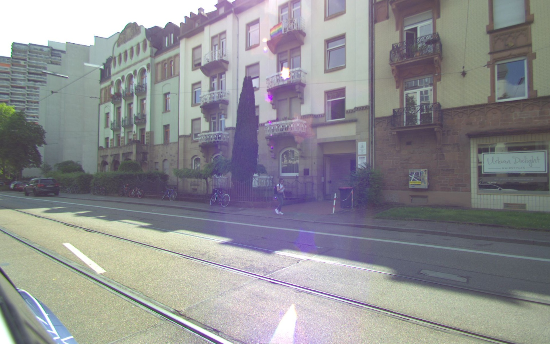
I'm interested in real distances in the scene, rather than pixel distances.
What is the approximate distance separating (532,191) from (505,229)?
6.24 m

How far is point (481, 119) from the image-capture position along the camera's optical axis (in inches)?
554

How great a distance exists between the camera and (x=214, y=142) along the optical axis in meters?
26.9

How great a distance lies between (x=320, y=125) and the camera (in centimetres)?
1919

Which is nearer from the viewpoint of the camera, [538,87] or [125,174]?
[538,87]

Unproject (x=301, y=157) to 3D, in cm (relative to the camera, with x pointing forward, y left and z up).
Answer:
(2002, -215, 91)

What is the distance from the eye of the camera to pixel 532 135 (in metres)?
12.9

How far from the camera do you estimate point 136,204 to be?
59.9ft

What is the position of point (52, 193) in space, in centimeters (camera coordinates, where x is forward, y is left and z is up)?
(2720, 2080, -208)

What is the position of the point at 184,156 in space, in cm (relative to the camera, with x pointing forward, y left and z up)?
(2879, 868, 138)

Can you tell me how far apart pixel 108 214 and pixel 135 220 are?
2.92m

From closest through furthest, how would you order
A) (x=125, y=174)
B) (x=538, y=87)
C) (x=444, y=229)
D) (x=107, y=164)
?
(x=444, y=229), (x=538, y=87), (x=125, y=174), (x=107, y=164)

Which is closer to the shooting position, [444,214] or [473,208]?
[444,214]

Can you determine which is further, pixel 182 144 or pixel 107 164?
pixel 107 164

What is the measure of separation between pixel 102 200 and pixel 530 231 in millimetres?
23867

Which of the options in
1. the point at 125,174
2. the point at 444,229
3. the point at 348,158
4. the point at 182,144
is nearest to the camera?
the point at 444,229

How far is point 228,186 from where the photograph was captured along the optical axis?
24.4m

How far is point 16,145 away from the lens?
4510 centimetres

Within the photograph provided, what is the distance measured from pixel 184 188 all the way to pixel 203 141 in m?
6.21

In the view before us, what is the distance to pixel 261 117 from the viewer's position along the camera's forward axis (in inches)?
904

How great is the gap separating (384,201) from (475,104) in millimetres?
6573

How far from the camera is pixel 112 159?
113ft

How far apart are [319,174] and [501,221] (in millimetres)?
11160
